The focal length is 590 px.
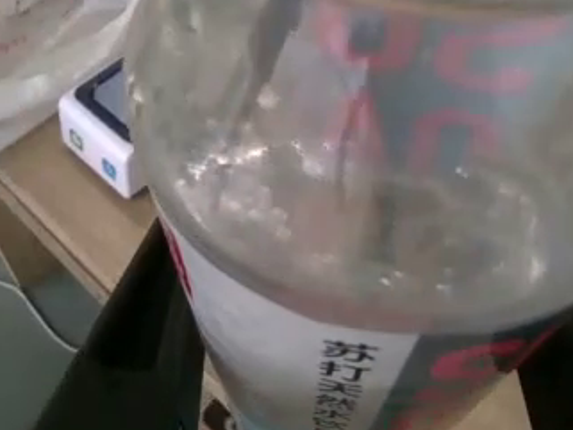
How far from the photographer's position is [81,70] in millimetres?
553

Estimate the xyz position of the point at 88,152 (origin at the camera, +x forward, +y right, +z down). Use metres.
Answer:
(0.510, -0.172, -0.054)

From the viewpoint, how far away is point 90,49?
0.581m

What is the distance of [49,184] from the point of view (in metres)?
0.519

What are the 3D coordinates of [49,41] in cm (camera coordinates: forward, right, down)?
(62.0, -25.0, -18.3)

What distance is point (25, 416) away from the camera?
1.075 metres

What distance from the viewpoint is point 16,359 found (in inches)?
44.81

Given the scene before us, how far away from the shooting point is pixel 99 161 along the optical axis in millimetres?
503

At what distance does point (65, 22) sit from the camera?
2.098 ft

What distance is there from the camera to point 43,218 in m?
0.496

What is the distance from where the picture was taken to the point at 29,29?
2.049 feet
